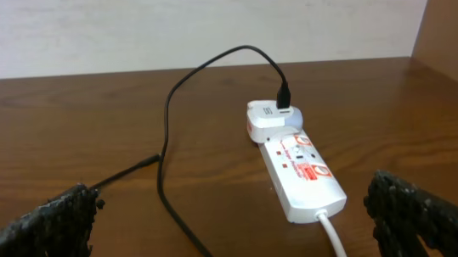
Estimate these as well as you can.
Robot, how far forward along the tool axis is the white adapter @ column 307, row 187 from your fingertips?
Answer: 14.7 centimeters
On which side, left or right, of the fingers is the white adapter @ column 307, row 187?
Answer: right
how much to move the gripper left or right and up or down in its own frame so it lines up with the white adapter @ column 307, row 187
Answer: 8.7 centimeters right, 12.3 centimeters down
